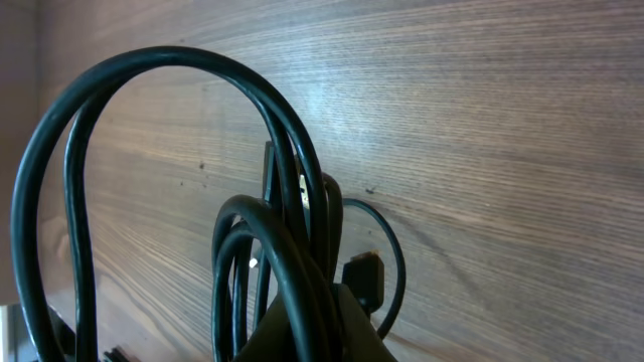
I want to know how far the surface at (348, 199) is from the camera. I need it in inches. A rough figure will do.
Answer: Close to 11 inches.
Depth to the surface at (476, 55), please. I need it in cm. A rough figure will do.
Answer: Roughly 22 centimeters.
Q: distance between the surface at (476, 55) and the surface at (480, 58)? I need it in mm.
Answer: Estimated: 3 millimeters.
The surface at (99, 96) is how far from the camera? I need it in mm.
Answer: Maybe 86 millimeters.
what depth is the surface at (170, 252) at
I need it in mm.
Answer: It's roughly 448 millimeters from the lens.
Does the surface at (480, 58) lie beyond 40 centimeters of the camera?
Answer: no
